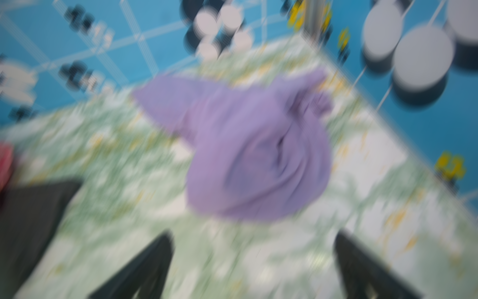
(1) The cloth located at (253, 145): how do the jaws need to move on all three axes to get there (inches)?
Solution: 0.2 right, 0.3 up, 3.8 forward
